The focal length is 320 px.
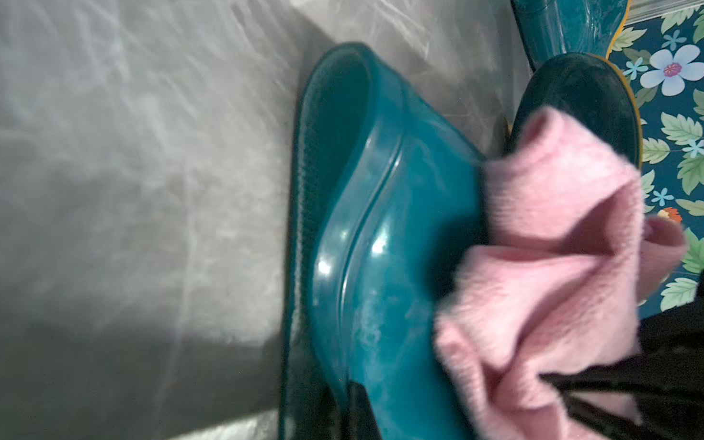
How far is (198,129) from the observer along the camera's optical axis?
2.64 inches

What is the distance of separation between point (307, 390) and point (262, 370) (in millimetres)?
15

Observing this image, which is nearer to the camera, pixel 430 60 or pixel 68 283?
pixel 68 283

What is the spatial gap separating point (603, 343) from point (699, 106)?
0.736 meters

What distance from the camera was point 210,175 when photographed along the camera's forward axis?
69 mm

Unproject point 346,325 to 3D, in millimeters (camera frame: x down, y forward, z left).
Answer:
(28, 91, 2)

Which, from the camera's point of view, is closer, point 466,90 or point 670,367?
point 670,367

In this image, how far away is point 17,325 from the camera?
0.048 metres

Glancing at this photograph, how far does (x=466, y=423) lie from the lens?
129 mm

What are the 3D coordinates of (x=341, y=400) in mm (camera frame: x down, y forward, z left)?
(44, 84, 3)

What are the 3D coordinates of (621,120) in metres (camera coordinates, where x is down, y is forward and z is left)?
(-0.064, 0.218, -0.185)

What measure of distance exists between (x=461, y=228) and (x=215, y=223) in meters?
0.085

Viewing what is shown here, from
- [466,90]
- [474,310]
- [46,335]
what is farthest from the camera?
[466,90]

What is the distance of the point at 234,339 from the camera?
0.246 ft

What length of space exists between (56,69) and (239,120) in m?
0.031

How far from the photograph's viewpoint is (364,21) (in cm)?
11.1

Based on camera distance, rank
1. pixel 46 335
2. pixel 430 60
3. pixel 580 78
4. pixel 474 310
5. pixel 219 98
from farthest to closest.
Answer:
pixel 580 78 > pixel 430 60 > pixel 474 310 > pixel 219 98 > pixel 46 335

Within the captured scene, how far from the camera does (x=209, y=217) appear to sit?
2.73 inches

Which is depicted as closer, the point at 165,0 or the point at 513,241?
the point at 165,0

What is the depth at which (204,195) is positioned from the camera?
0.068 metres

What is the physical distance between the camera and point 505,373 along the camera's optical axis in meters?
0.123

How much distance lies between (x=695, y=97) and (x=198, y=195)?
2.805 ft

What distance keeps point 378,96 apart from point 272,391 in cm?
7.6
